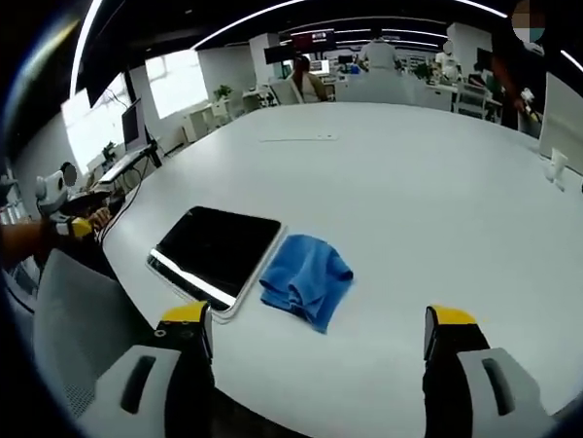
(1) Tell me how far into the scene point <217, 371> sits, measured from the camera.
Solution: 15.6 cm
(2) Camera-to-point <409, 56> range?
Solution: 210.1 cm
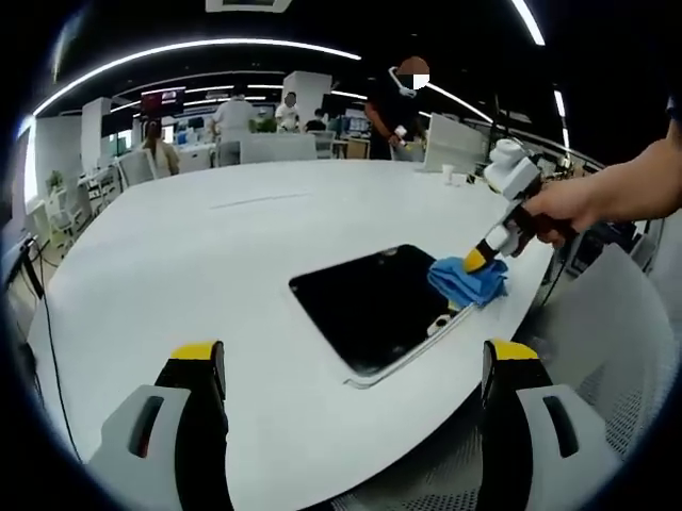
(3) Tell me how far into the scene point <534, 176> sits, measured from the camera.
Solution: 19.8 cm
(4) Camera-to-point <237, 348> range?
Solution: 19.5 cm
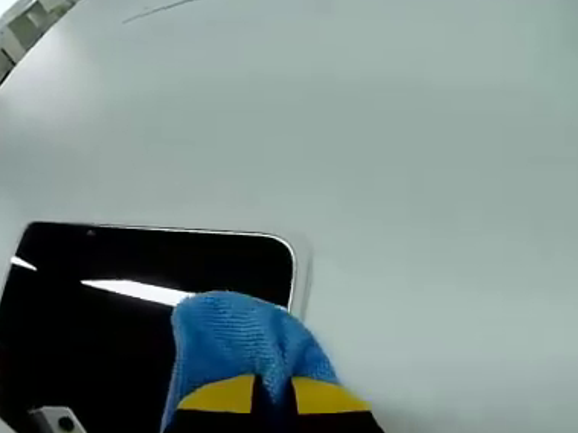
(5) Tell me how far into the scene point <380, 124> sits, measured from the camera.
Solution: 18.5 cm
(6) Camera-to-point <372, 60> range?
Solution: 21.8 cm
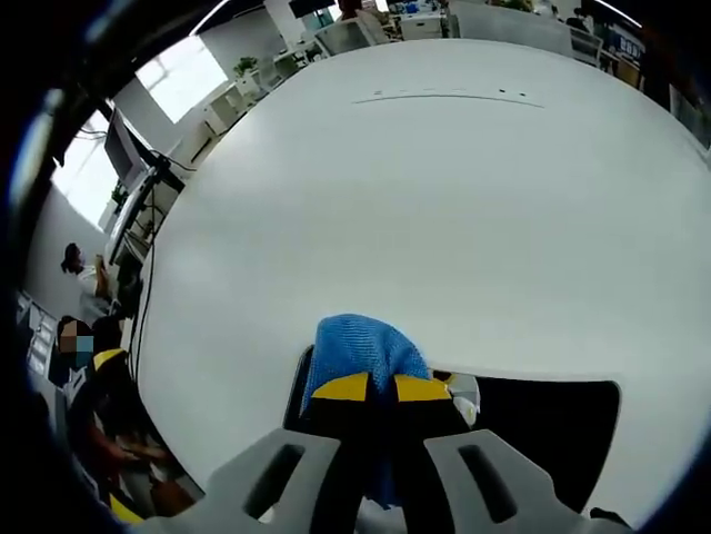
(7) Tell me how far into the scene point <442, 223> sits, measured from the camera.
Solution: 17.3 cm
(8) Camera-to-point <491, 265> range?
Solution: 14.7 cm
